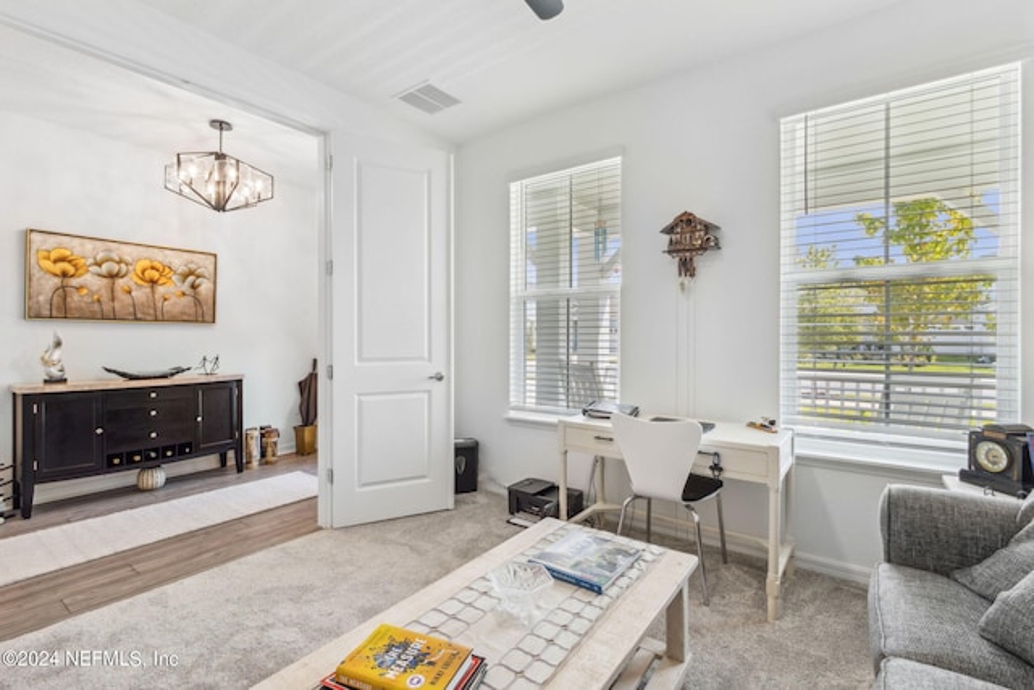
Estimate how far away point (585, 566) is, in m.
1.508
